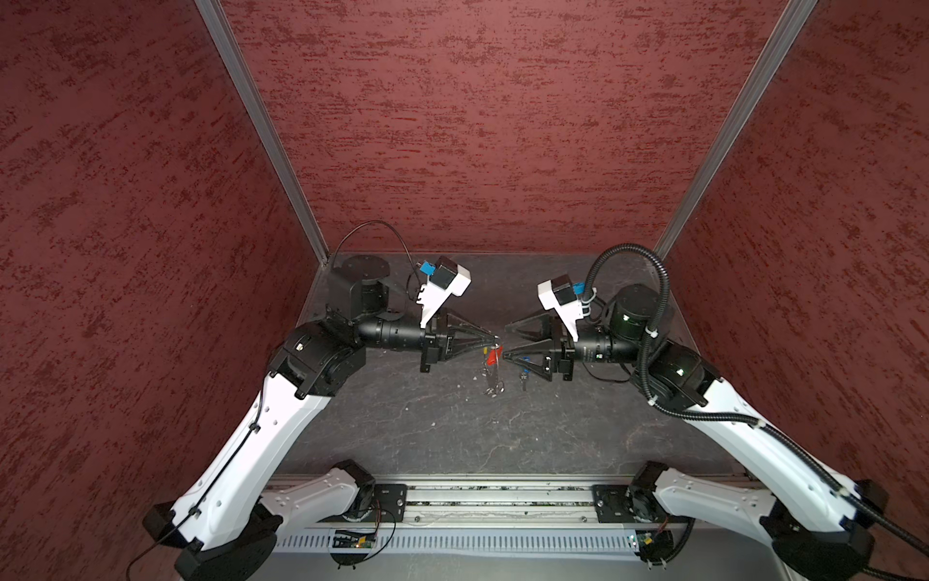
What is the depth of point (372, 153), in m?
0.971
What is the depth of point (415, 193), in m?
1.073
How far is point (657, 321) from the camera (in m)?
0.437
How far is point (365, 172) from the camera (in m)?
1.023
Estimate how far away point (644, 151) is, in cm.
97.5
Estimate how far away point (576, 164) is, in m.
0.996
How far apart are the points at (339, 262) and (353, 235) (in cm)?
10.4
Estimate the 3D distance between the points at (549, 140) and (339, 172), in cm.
60.6
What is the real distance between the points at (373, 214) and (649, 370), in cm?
93.9
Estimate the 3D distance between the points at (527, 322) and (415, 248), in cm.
77.8
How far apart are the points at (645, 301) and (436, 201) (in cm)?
78.0
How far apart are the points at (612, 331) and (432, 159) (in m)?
0.713
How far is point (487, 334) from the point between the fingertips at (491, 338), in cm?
1.2
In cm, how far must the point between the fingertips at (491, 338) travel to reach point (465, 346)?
4.0
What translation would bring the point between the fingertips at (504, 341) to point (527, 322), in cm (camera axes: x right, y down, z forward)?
3.8, -2.9, 1.2
